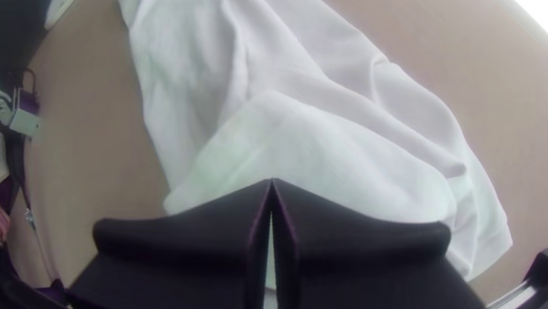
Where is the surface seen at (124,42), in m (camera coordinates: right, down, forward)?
(-0.209, -0.149, 0.287)

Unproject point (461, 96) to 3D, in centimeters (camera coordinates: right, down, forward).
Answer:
(15.7, -4.2, 16.9)

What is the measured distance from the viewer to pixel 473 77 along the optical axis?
0.546ft

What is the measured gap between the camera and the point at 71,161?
27.9cm

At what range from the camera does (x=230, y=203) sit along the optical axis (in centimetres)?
7.7

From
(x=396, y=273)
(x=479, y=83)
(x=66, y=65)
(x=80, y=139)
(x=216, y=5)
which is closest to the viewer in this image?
(x=396, y=273)

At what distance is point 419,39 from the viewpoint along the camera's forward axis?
0.185 m

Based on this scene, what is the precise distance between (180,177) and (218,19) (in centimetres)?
16.2

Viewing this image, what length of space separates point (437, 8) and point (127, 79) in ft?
1.173

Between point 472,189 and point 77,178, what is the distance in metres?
0.432

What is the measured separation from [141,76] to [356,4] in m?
0.240

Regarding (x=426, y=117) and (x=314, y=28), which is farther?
(x=314, y=28)

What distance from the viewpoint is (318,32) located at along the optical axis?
21.2 centimetres

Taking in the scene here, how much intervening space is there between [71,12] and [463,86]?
734 mm

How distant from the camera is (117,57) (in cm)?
28.5

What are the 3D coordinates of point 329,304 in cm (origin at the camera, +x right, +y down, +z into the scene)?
(0.8, 2.2, 3.2)

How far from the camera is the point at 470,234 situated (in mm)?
150

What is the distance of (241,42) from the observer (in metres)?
0.221

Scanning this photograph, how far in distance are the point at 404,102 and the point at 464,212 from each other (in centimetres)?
10.2

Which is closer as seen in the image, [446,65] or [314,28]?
[446,65]

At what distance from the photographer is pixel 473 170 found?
6.23 inches

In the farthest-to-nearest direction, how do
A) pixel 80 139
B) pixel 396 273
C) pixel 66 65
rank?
pixel 66 65, pixel 80 139, pixel 396 273
